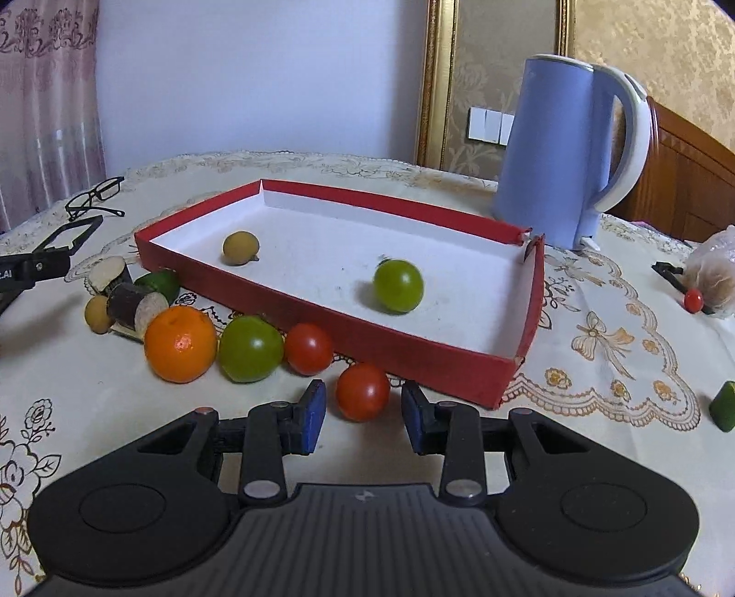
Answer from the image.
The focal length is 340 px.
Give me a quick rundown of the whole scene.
A black two-finger gripper is over a table with a patterned, light-coloured cloth. There's a white tray with a red rim holding two round green items, with an orange, small red fruits and other produce in front of it. A blue pitcher stands behind the tray on the right, and a pair of glasses lies on the left.
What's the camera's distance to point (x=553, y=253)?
Depth: 34.5 cm.
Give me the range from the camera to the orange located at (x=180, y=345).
About 16.1 cm.
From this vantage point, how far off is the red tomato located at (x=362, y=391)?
The camera is 14.1 cm from the red tomato located at (x=362, y=391).
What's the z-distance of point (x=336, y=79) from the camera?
It's roughly 84.2 cm from the lens.
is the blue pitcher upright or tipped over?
Upright
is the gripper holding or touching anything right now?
A small red tomato sits between the open fingers, but they don't look closed on it.
